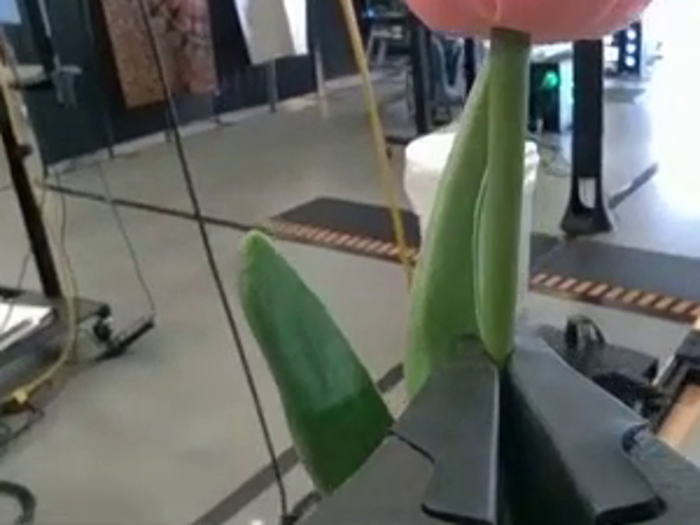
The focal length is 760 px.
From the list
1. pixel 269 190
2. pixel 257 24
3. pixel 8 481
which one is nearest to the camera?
pixel 8 481

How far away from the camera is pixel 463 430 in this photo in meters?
0.076

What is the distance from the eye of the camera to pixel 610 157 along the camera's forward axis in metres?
4.071

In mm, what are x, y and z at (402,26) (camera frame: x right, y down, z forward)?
(317, -1385, 4416)

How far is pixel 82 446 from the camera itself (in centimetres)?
227.0

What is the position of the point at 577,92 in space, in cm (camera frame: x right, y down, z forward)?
(99.4, -74.2, 320.0)

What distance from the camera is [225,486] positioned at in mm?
2025

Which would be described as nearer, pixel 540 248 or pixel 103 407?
pixel 103 407

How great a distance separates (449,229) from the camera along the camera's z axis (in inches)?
3.87

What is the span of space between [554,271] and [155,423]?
159.9 centimetres

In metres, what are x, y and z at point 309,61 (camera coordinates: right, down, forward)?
(-0.325, -1.681, 6.382)

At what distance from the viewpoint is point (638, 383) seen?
68.8 cm

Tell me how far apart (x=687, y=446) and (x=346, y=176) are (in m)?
3.865

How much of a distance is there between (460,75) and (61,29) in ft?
8.459

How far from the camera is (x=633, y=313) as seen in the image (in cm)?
259.3

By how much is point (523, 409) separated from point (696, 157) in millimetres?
4343

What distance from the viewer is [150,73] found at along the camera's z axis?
5.476m

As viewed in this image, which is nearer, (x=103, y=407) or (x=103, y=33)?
(x=103, y=407)

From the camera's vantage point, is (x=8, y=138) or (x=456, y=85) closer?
(x=8, y=138)

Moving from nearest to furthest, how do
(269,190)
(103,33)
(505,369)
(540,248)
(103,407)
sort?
(505,369) → (103,407) → (540,248) → (269,190) → (103,33)

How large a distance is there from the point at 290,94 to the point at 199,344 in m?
3.912

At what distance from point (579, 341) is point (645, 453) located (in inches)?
53.13

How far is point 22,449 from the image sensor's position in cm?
229.6
